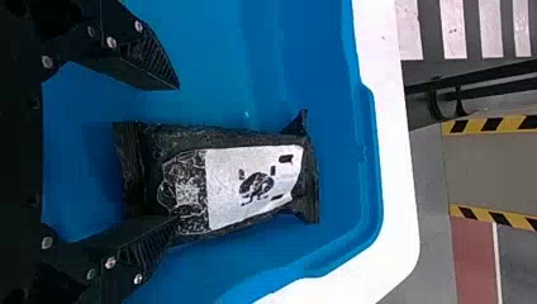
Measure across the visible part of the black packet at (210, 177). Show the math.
Actual size ≈ 13.4 cm
Edges: (122, 183), (317, 170)
Size in the image = √((317 − 122)² + (183 − 170)²) = 195 px
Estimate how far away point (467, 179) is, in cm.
189.6
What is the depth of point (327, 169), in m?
0.233
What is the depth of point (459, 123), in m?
1.893
